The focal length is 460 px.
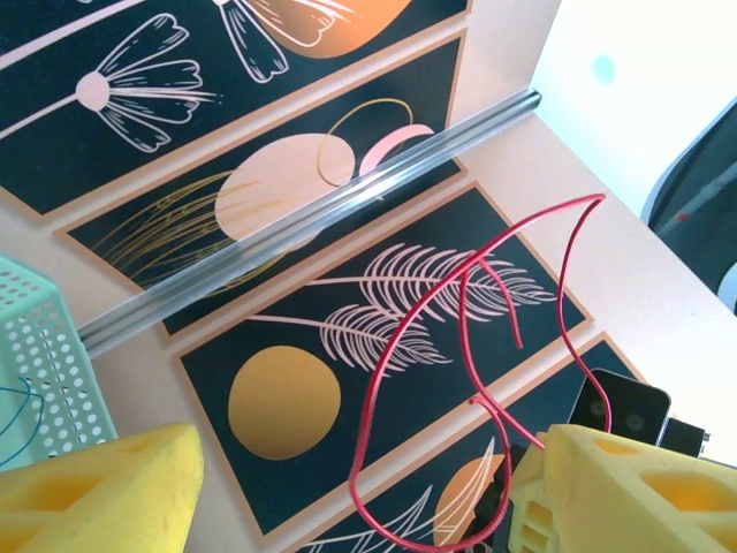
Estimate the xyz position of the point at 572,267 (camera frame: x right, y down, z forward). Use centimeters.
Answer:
(36.1, -2.0, 79.3)

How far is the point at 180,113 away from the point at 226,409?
0.448 m

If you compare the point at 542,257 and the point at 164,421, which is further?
the point at 542,257

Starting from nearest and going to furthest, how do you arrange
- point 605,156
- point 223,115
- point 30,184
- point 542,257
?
point 30,184, point 223,115, point 542,257, point 605,156

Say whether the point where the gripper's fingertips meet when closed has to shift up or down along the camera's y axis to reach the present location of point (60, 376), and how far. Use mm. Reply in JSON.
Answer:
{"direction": "down", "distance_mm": 72}

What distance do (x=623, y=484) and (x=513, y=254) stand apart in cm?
77.7

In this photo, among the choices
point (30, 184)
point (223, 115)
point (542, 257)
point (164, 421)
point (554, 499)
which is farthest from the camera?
point (542, 257)

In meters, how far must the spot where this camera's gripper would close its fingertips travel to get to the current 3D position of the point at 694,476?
0.055

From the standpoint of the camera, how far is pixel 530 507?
18.1 cm

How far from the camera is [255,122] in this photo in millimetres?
591

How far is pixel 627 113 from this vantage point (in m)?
1.953

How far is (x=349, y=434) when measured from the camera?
0.704m

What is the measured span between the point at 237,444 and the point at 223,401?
0.071 meters

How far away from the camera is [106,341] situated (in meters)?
0.757

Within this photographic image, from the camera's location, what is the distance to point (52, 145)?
46.3 centimetres

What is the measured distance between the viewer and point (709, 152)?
6.245ft

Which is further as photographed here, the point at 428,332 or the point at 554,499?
the point at 428,332

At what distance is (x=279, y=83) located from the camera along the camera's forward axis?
22.08 inches

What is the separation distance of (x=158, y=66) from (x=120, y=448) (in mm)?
481

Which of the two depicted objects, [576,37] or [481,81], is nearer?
[481,81]

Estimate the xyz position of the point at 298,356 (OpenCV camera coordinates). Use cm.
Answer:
(-11.1, 12.8, 75.3)

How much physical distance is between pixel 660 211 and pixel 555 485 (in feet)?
8.341

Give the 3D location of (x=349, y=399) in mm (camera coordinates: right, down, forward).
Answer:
(-27, 191, 725)

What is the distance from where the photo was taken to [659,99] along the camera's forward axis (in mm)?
1829

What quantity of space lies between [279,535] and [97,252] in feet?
1.561

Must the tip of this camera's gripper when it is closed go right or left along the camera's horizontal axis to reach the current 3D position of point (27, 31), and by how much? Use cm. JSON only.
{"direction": "left", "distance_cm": 28.2}

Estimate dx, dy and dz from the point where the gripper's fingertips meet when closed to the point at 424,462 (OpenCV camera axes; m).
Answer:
(0.086, 0.243, 0.592)
